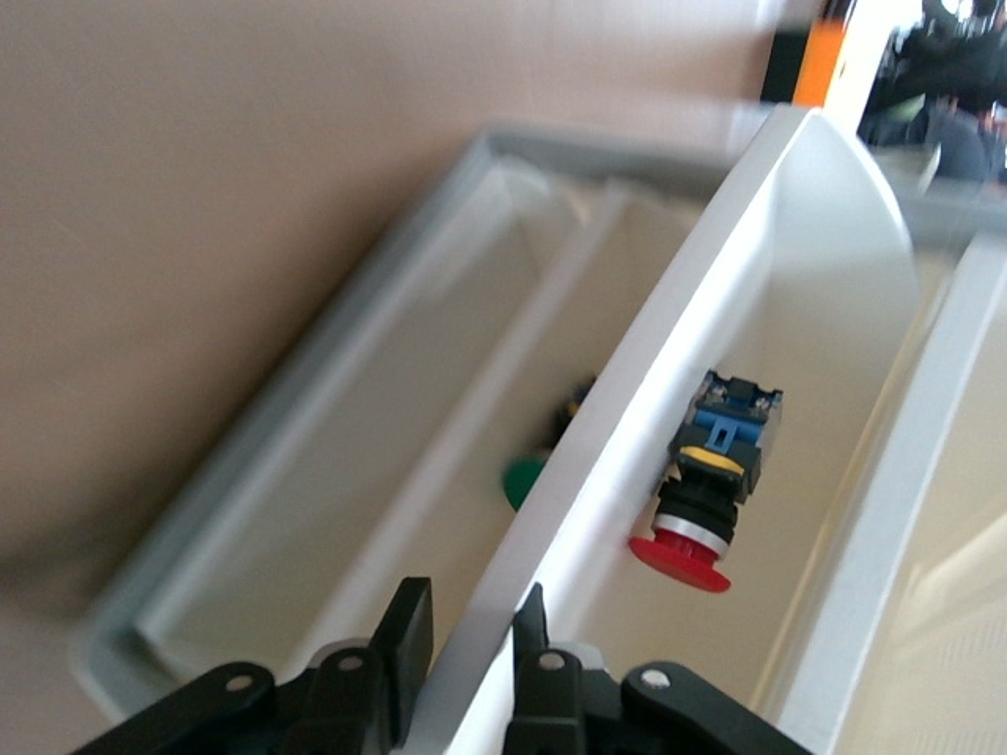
Please report the distance between the lens and the red cap @ x=672, y=554. Answer in m. Digits only.
0.177

Okay, and how long is the red cap @ x=672, y=554? Answer in m. Digits only.
0.031

